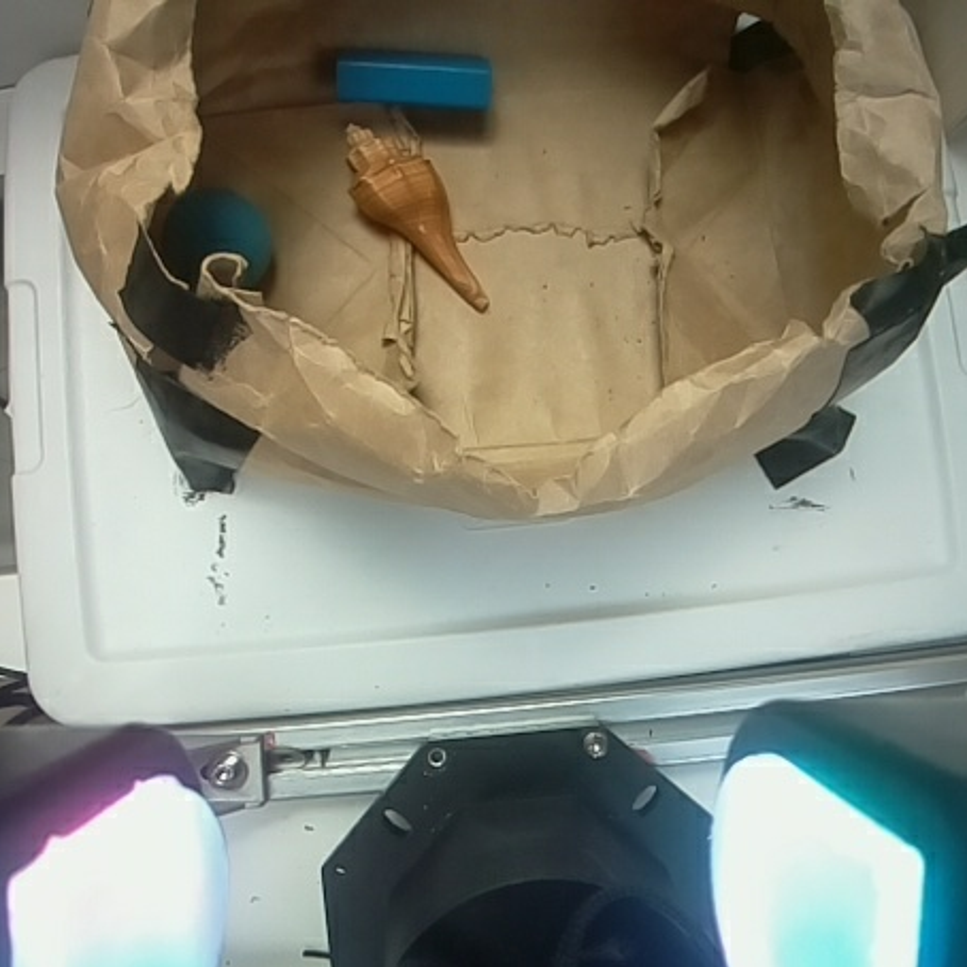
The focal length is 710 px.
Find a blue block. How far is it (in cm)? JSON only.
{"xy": [414, 82], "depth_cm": 26.9}
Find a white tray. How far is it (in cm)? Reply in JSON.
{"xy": [497, 599], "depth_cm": 28.3}
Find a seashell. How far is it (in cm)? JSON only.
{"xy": [407, 203], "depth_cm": 26.8}
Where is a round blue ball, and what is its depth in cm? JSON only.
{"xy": [222, 233], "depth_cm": 27.2}
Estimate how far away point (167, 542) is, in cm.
28.8
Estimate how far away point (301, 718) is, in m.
0.28
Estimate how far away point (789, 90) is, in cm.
27.1
